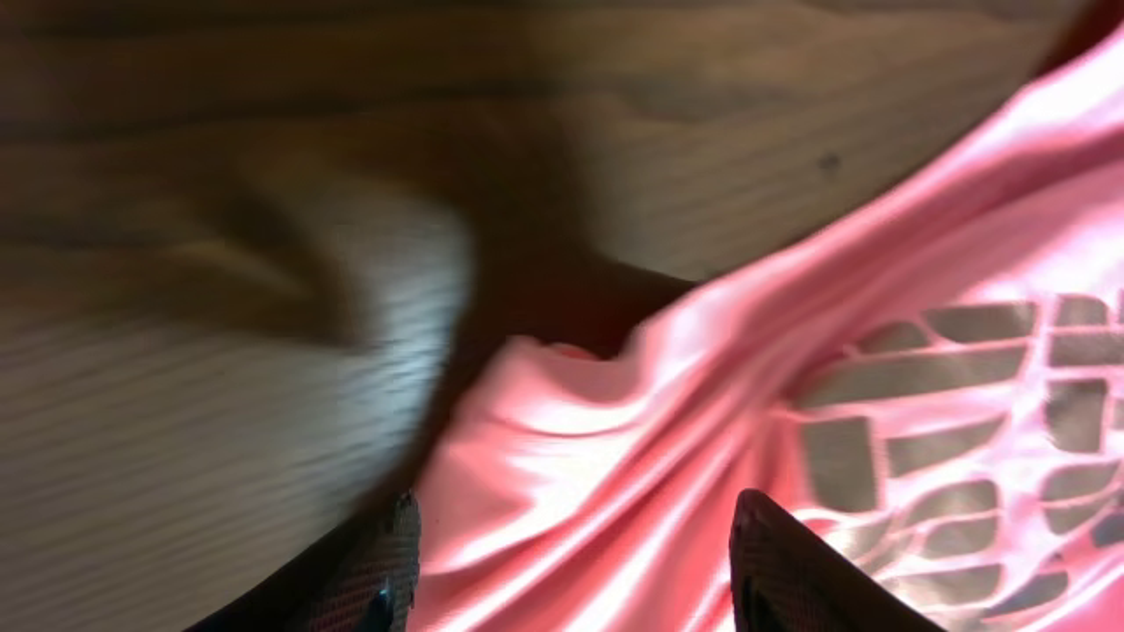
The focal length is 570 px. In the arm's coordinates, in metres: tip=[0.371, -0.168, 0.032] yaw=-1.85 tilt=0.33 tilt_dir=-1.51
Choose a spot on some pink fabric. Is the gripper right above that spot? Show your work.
Pink fabric: at (599, 459)
Spot straight below the gripper: (510, 411)
Gap right in the image ≈ 0.021 m
Gap up in the image ≈ -0.017 m
Image right, in the arm's axes = (cos(yaw), sin(yaw)) = (cos(-1.85), sin(-1.85)) = (-0.276, -0.961)
Image up, in the arm's axes = (-sin(yaw), cos(yaw)) = (0.961, -0.276)
Move = gap right · image right + gap up · image up = 0.021 · (-0.276, -0.961) + (-0.017) · (0.961, -0.276) = (-0.022, -0.015) m
Target = tip + move = (0.371, -0.168) + (-0.022, -0.015) = (0.349, -0.183) m
Length of the move = √((-0.022)² + (-0.015)²) = 0.027 m
Lined up (within 0.02 m)? 0.027 ≥ 0.02, so no
